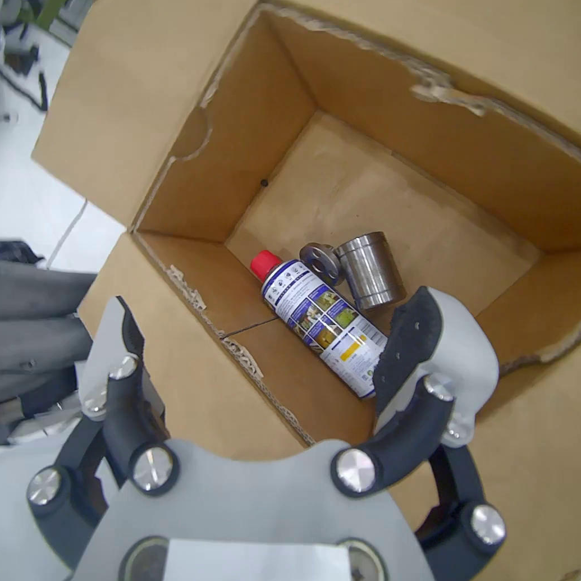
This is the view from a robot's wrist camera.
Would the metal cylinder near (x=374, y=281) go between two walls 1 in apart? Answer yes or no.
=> no
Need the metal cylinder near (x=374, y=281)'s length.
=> 2.8 in
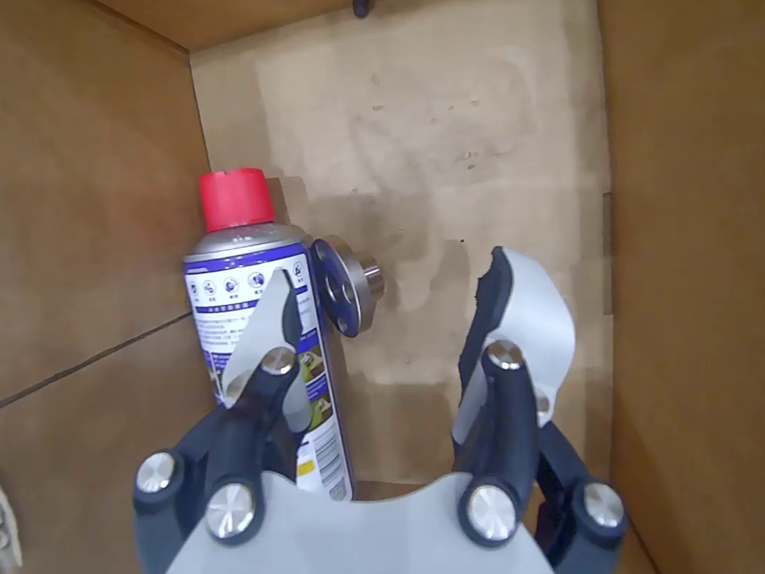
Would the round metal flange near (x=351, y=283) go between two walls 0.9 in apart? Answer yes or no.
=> no
